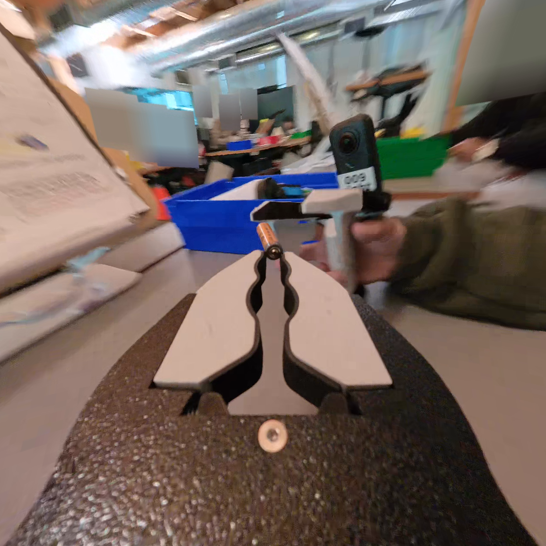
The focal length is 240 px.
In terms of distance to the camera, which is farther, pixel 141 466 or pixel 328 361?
pixel 328 361

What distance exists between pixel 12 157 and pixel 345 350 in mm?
398

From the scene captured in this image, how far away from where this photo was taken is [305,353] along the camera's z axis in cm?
7.1

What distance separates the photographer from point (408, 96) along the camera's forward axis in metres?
2.46

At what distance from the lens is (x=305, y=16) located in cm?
473.8

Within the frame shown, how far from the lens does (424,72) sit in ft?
6.78

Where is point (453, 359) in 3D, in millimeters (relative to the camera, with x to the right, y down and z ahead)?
(158, 76, 204)

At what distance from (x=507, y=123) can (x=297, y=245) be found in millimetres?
1116

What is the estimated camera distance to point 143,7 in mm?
3362

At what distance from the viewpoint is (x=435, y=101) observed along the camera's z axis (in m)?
4.74

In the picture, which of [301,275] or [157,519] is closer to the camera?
[157,519]

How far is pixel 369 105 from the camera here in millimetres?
4027

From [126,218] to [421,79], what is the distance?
9.571ft

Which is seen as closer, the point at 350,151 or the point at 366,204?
the point at 366,204

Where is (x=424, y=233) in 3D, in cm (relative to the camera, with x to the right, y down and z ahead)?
(15.6, -4.1, 24.2)

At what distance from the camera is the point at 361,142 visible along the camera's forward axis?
24.5cm

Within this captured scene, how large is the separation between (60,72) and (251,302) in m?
7.81
